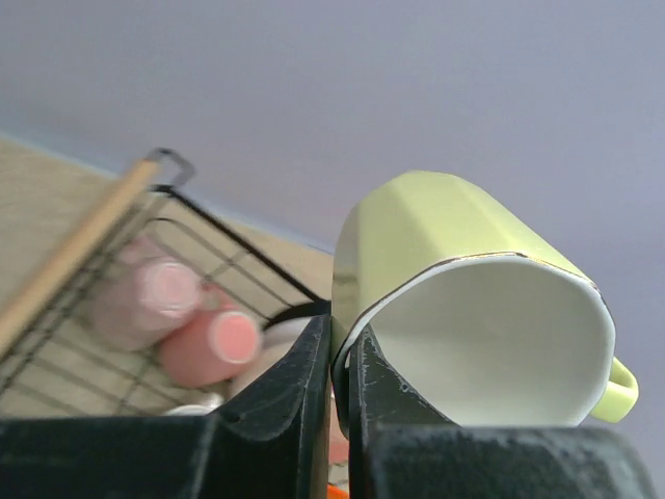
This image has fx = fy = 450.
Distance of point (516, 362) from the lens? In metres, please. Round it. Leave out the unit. 0.16
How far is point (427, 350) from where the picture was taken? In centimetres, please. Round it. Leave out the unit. 17
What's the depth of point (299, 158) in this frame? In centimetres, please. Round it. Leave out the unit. 60
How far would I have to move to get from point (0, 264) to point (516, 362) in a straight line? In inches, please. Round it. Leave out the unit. 20
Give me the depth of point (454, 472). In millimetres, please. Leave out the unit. 30
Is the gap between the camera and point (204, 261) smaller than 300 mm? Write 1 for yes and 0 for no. 0
